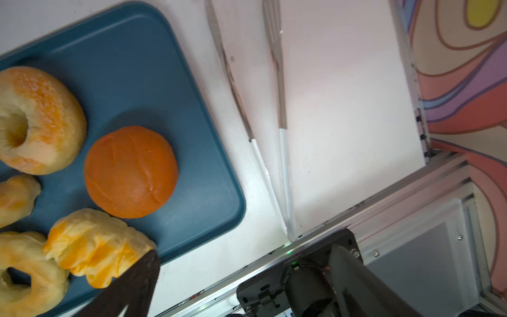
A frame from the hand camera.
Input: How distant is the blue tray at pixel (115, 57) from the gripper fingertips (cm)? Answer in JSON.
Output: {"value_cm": 24.3}
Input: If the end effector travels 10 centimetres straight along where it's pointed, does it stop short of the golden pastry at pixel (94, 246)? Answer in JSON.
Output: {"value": false}
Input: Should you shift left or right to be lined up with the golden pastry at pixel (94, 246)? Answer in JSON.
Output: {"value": "left"}
